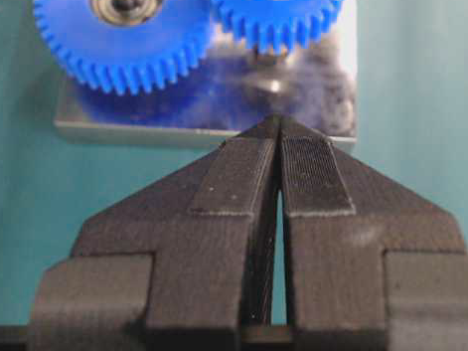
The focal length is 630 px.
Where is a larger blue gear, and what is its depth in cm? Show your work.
Position in the image: (109, 58)
Edges: (36, 16), (210, 35)
Span in the image = √((210 - 36)² + (35 - 16)²) = 175 px
Physical span ≈ 7.4 cm
Depth = focal length × physical span / span in the image = 630 × 7.4 / 175 = 26.6 cm
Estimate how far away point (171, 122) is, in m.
0.304
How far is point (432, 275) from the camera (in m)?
0.077
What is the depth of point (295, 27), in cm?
25.5
